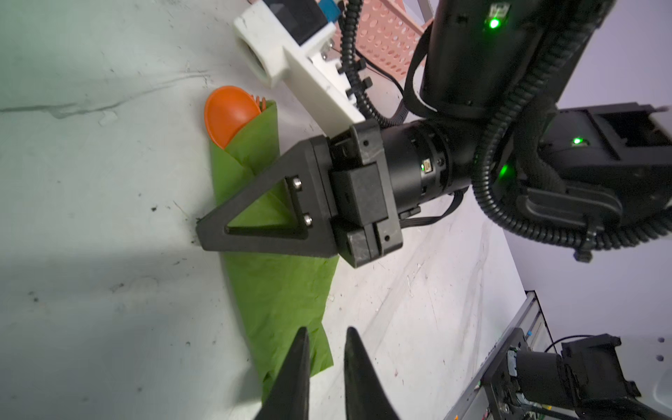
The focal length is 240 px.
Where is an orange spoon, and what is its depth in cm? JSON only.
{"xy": [232, 108], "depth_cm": 16.8}
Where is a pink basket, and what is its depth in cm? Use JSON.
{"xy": [388, 35], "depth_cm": 30.1}
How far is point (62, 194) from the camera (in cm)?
11.3
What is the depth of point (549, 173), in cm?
12.8
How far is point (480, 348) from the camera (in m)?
0.335
